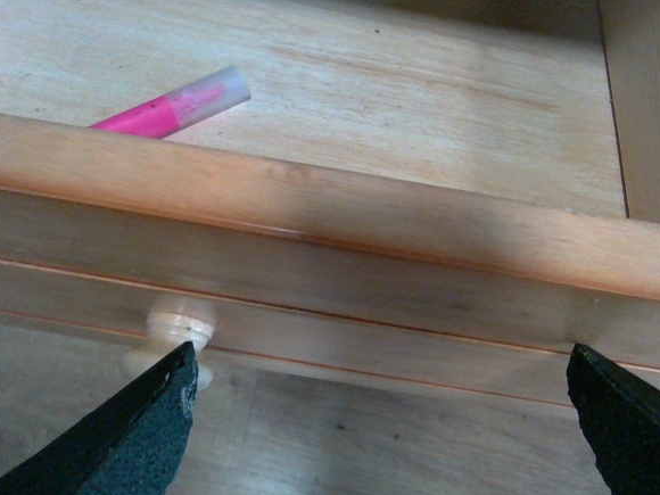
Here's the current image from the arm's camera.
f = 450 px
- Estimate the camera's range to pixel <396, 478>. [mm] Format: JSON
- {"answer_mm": 416}
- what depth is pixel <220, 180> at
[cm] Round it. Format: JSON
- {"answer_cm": 7}
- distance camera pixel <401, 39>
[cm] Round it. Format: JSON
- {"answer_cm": 22}
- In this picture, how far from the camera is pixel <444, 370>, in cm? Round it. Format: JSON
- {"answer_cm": 13}
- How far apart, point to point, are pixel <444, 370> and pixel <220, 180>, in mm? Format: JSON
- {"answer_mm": 86}
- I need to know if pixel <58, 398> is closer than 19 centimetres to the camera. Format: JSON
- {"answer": false}
